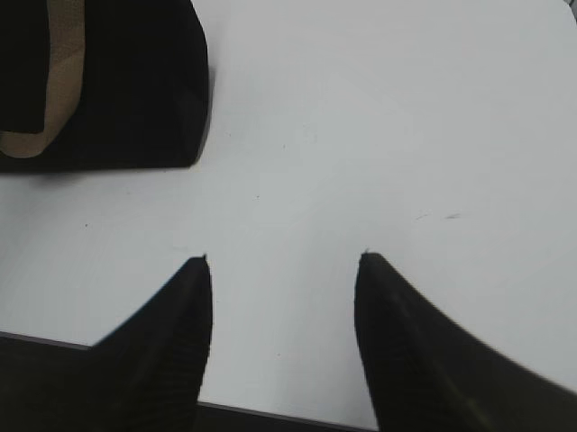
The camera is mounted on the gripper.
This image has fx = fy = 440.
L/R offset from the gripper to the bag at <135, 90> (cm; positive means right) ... -11.7
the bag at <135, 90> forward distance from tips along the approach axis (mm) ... 268
